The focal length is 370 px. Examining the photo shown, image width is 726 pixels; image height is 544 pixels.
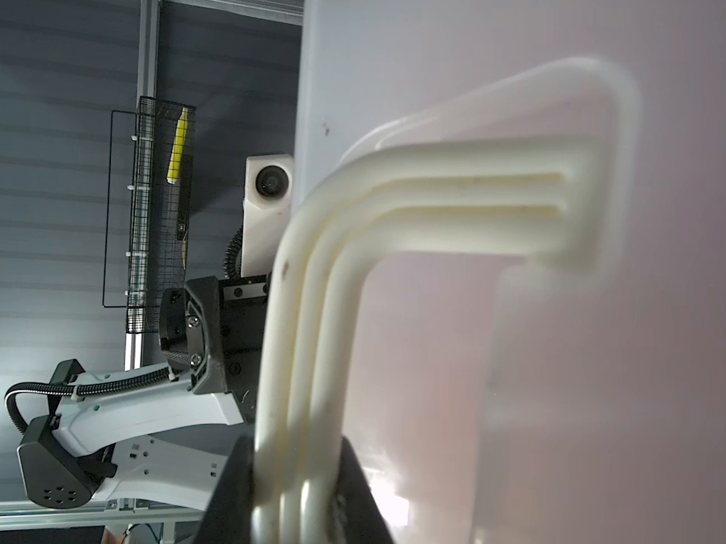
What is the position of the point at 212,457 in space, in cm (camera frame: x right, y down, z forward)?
(-19.9, 22.7, 48.1)

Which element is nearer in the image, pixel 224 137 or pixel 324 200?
pixel 324 200

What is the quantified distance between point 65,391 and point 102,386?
0.041 meters

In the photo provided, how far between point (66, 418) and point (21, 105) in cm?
60.6

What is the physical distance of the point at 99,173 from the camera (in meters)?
0.642

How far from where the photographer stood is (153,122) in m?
0.615

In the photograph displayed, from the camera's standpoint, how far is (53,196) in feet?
2.039

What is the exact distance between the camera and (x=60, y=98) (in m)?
0.599

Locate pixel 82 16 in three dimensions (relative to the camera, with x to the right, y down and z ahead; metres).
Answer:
(-0.521, -0.449, 0.590)

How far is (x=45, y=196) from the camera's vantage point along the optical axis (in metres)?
0.617

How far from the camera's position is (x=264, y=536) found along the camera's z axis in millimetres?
78

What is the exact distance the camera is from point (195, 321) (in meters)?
0.222

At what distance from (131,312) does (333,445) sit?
0.745 meters

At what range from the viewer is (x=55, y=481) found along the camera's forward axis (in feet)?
1.119

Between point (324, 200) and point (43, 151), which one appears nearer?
point (324, 200)

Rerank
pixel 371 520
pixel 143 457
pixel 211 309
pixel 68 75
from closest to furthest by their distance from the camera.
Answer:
pixel 371 520 < pixel 211 309 < pixel 143 457 < pixel 68 75

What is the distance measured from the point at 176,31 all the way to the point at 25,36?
0.272 meters

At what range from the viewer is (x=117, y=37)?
615 mm

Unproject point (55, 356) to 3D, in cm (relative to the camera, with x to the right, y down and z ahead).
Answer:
(-61.7, 16.2, 66.8)

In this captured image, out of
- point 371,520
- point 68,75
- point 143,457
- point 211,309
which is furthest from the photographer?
point 68,75

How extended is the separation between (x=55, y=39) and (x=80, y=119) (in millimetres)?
141

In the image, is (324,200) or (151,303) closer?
(324,200)

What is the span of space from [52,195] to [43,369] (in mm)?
328
